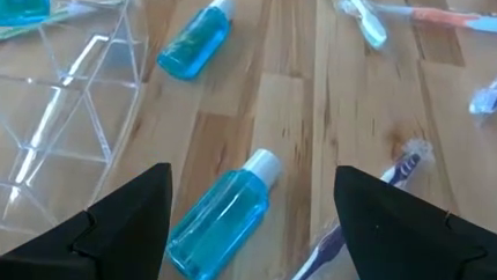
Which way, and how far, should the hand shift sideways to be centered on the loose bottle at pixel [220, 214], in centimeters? 1.0 left
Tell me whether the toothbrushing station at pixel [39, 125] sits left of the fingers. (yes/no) Yes
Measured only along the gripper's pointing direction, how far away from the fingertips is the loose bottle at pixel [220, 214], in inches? 3.9
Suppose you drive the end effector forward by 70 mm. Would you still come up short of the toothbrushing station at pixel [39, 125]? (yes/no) Yes
